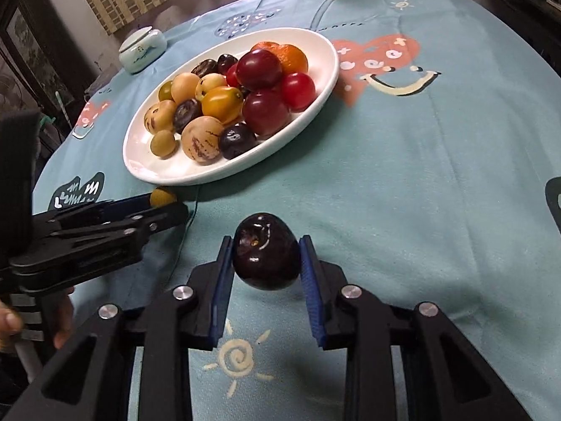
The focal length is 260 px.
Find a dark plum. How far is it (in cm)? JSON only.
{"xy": [265, 257], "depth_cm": 10.9}
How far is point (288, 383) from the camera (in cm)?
10.7
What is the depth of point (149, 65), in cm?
56.5
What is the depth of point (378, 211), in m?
0.15
